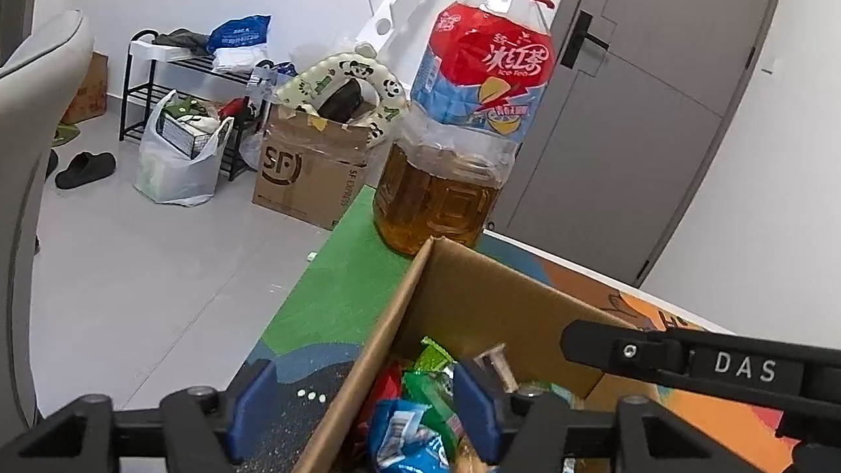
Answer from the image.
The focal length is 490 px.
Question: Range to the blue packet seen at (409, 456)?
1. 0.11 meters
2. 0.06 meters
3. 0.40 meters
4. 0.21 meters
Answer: 4

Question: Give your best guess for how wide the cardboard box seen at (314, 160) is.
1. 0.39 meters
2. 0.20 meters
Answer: 1

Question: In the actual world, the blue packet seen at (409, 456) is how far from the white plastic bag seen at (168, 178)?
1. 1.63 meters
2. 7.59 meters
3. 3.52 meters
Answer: 1

